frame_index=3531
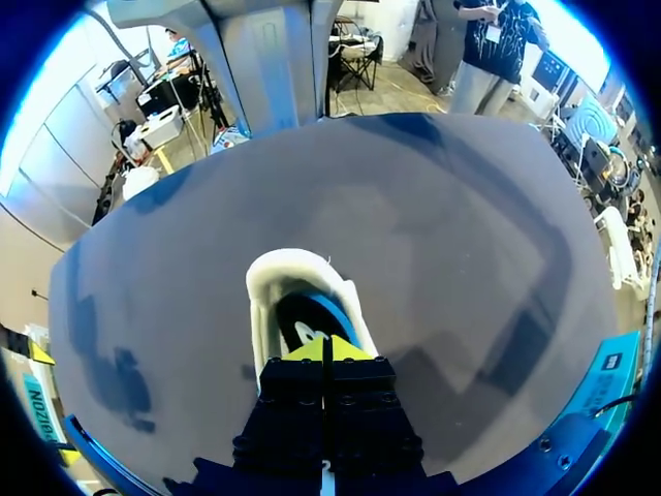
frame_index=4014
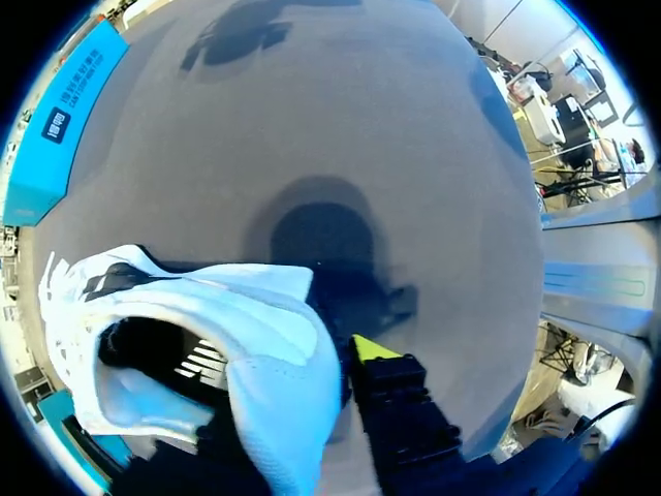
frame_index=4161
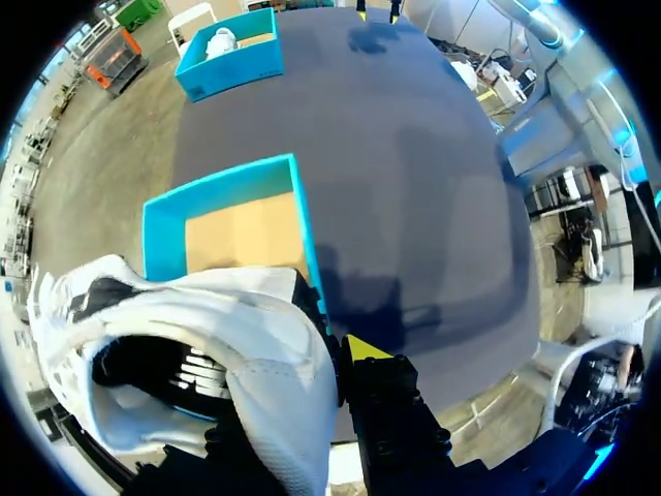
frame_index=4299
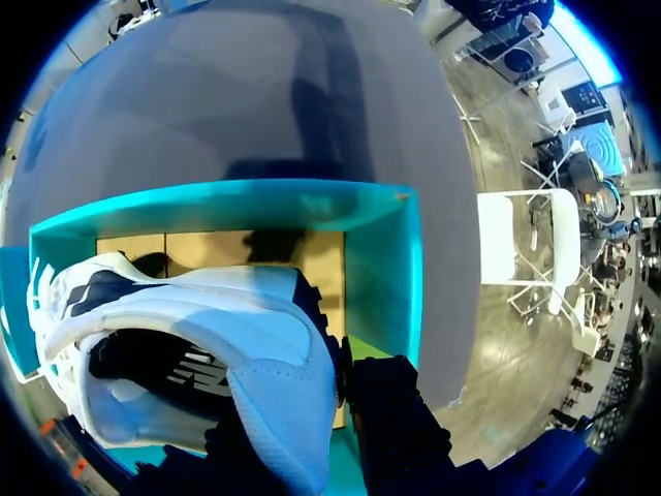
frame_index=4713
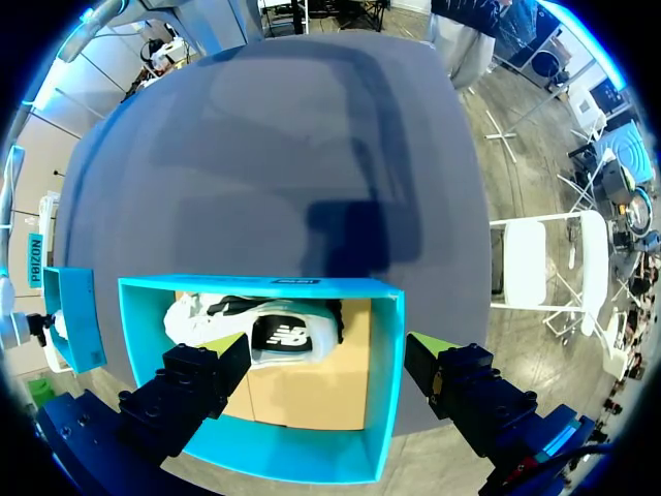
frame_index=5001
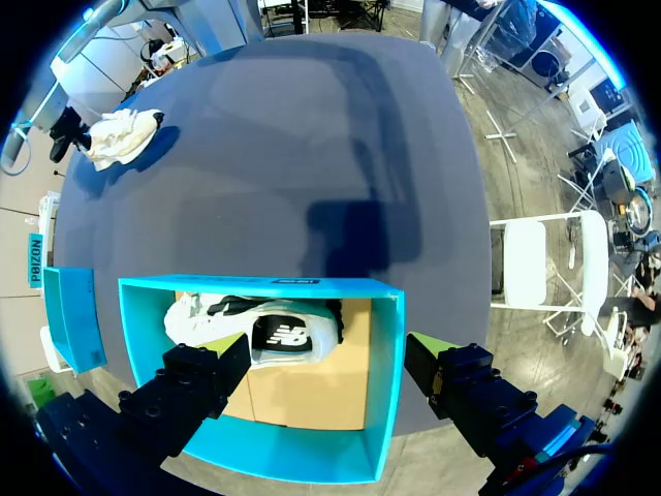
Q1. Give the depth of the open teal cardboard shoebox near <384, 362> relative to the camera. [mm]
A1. 228 mm

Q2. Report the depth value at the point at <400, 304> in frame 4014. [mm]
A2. 150 mm

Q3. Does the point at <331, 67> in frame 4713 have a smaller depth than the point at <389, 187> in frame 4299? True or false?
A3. false

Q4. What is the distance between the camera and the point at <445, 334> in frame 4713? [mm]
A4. 324 mm

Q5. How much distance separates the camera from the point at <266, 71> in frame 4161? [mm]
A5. 452 mm

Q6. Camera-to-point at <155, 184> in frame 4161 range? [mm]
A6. 441 mm

